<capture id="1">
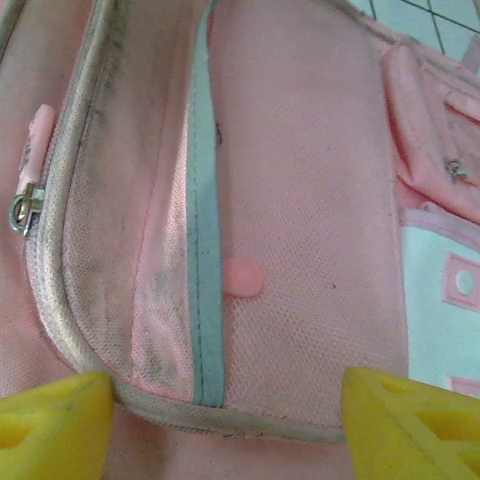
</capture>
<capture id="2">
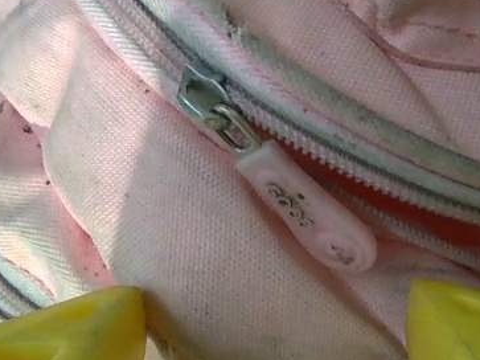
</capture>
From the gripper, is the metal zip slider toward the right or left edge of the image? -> Right.
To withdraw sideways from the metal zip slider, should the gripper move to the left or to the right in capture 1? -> Right.
